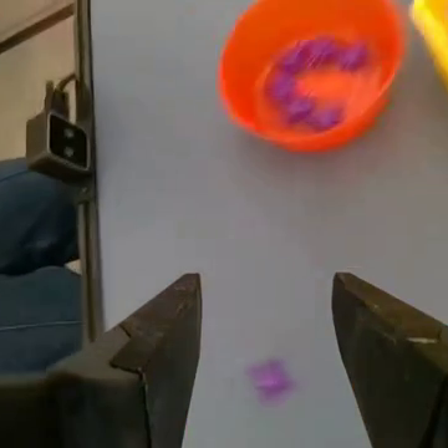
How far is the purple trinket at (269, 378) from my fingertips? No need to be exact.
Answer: 172 mm
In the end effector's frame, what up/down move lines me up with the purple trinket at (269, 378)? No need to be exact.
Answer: down: 128 mm
